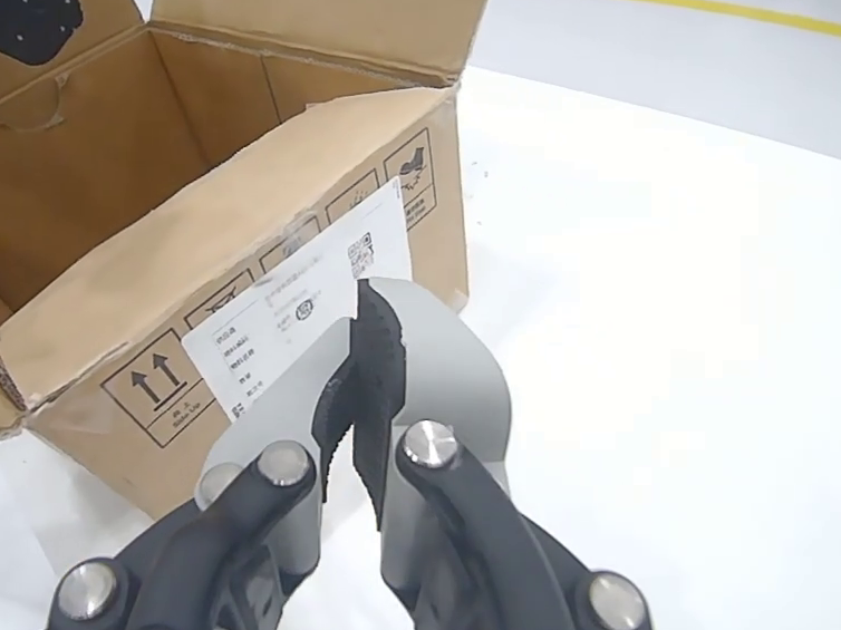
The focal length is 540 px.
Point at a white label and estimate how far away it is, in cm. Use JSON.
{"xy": [247, 343], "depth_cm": 23.0}
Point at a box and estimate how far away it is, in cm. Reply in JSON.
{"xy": [34, 242], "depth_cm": 43.3}
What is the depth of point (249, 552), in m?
0.077
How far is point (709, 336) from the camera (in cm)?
32.7
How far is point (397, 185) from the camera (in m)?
0.254
